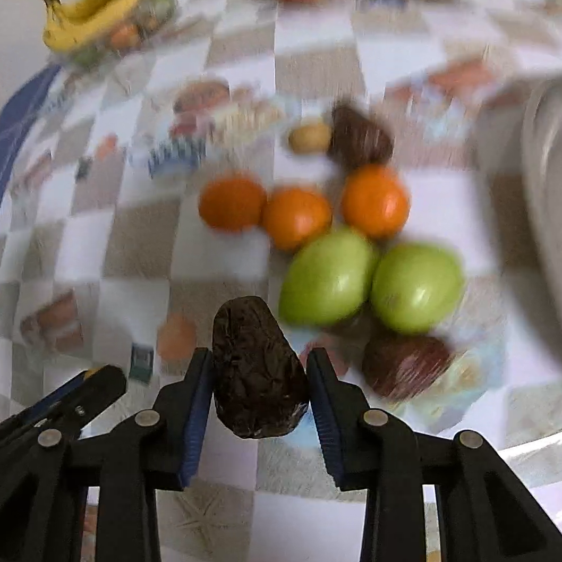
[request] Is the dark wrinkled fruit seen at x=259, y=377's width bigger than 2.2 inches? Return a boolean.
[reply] False
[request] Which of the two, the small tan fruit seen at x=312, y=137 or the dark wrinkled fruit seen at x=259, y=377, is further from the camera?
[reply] The small tan fruit is the more distant one.
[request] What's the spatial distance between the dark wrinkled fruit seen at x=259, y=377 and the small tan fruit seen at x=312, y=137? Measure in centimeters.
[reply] ~14 centimeters
